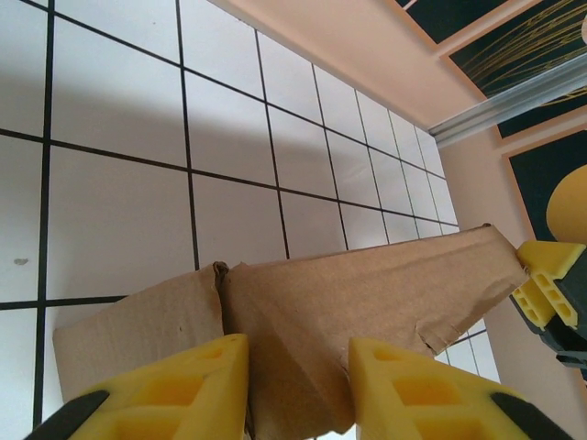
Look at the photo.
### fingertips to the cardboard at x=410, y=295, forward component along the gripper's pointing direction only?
Around 2.1 inches

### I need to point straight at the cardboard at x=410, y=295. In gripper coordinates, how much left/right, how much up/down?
1.9 inches to the right, 0.9 inches down

